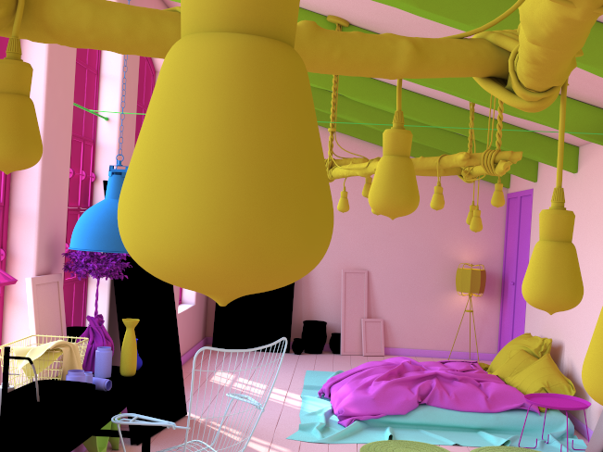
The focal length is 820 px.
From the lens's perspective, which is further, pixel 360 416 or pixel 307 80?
pixel 360 416

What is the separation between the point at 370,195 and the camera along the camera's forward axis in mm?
1602

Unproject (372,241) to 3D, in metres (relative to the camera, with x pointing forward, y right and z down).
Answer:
(12.52, 1.09, 0.23)

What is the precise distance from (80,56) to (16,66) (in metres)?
5.73

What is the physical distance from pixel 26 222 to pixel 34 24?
4339mm

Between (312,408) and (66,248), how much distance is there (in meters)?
3.30

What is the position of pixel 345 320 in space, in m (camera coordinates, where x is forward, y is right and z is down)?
(12.31, 0.67, 1.41)

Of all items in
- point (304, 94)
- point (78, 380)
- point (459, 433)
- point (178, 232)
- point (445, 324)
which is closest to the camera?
point (178, 232)

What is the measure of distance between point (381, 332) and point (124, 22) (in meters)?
11.3

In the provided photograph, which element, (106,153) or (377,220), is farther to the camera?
(377,220)

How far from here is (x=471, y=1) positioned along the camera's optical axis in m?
4.80

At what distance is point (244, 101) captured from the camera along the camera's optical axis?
0.36 meters

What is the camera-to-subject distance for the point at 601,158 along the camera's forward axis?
26.0 ft

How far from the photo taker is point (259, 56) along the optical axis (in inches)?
14.3

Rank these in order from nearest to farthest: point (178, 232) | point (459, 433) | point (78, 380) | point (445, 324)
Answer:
point (178, 232)
point (78, 380)
point (459, 433)
point (445, 324)

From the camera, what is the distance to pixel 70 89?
592cm

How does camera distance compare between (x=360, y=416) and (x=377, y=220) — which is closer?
(x=360, y=416)

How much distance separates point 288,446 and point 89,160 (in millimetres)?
2988

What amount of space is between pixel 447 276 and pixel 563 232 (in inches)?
445

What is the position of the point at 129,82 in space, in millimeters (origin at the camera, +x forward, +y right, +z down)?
(7452, -1535, -1278)

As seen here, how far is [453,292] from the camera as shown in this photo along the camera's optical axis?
12.5 meters

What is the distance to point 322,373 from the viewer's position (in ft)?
34.8

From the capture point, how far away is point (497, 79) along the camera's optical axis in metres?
1.66
